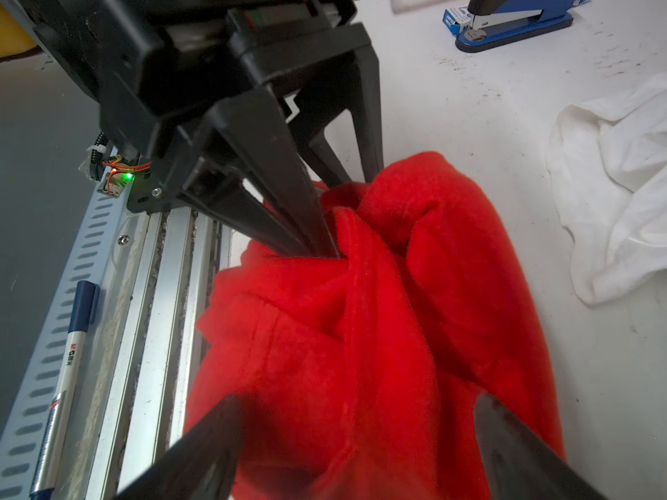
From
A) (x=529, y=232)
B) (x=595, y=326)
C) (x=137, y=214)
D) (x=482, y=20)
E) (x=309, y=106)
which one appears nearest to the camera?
(x=309, y=106)

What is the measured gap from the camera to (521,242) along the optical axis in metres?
0.218

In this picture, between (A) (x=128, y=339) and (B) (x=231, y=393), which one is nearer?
(B) (x=231, y=393)

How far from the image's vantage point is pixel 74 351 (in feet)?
0.739

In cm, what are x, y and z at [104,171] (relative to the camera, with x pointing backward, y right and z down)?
(-34.4, -26.1, -8.5)

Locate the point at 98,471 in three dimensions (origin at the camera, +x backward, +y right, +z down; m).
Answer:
(-0.192, -0.149, 0.132)

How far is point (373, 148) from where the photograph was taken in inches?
5.38

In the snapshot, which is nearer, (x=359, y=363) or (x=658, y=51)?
(x=359, y=363)

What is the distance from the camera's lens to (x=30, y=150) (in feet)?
1.243

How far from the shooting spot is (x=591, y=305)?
18.7 cm

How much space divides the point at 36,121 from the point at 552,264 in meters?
0.629

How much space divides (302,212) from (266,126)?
3.0 cm

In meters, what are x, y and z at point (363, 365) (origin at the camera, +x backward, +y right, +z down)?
(-0.094, 0.011, 0.036)

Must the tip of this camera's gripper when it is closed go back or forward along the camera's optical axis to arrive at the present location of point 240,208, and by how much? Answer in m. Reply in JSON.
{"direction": "forward", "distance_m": 0.034}

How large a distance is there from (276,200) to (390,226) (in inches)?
2.03

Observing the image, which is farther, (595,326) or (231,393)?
(595,326)

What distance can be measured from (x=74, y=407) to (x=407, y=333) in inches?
9.85

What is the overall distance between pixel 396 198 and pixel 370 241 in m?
0.023

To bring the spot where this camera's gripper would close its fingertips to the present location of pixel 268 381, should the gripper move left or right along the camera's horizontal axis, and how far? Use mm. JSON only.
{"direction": "left", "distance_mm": 27}

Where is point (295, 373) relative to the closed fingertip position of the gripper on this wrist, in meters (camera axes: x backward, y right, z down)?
(-0.001, -0.019, -0.011)

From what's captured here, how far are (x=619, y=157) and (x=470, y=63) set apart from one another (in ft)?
0.662

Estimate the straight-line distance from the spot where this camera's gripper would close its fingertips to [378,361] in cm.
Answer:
1.6

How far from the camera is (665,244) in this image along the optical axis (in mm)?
162

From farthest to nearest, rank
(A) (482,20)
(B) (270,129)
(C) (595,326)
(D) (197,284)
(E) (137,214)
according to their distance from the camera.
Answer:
(A) (482,20) > (E) (137,214) > (D) (197,284) > (C) (595,326) > (B) (270,129)

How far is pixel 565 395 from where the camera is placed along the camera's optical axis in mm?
166

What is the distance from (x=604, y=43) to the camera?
12.75 inches

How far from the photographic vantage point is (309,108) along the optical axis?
14.9 centimetres
